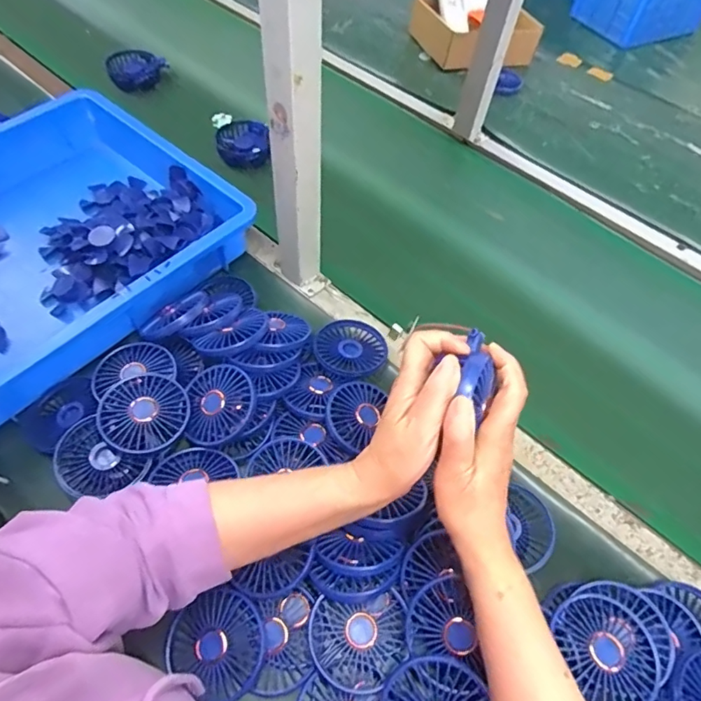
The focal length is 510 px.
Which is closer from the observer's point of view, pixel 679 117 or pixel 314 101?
pixel 314 101

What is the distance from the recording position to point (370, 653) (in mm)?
432

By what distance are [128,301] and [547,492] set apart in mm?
494

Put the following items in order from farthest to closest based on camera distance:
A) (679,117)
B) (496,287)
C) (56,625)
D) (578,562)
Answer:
1. (679,117)
2. (496,287)
3. (578,562)
4. (56,625)

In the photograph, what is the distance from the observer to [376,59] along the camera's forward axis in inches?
40.61

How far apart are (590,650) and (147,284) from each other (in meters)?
0.550

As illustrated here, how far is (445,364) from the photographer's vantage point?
368 mm

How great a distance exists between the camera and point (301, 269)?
0.644 m

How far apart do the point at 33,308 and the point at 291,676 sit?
499mm

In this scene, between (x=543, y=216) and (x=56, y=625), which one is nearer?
(x=56, y=625)

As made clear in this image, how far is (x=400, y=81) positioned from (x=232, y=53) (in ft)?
3.563

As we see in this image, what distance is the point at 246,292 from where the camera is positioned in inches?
25.03

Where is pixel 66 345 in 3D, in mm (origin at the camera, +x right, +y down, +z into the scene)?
(-290, -5, 519)

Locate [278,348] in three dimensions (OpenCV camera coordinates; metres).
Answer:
(-0.081, -0.003, 0.565)

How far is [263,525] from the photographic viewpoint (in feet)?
1.265

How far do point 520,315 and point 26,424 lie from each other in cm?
64.8

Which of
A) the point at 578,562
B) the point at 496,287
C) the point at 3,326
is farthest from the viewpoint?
the point at 496,287

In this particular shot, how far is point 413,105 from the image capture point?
3.039 feet

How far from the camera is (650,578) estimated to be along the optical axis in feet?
1.608

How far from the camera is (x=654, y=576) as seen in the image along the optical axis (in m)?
0.491

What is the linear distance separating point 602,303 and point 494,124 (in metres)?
0.390

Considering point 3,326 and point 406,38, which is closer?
point 3,326

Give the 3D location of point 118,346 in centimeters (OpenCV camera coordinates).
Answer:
(-26.5, -0.4, 58.2)
